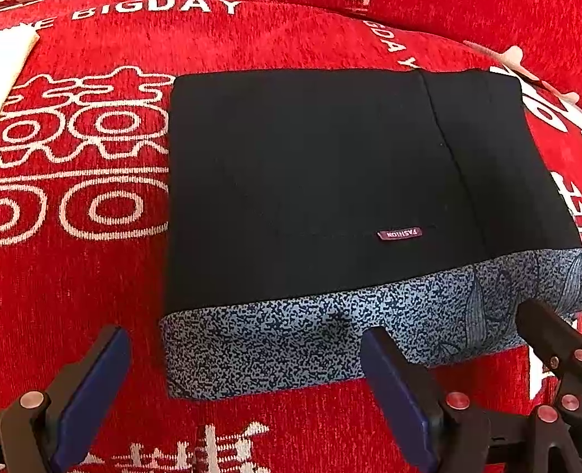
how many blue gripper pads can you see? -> Two pads
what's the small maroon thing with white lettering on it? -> a sewn-on label
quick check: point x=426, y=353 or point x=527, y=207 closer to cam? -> point x=426, y=353
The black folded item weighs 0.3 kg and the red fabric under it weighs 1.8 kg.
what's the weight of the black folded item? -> 0.3 kg
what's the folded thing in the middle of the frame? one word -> Clothing
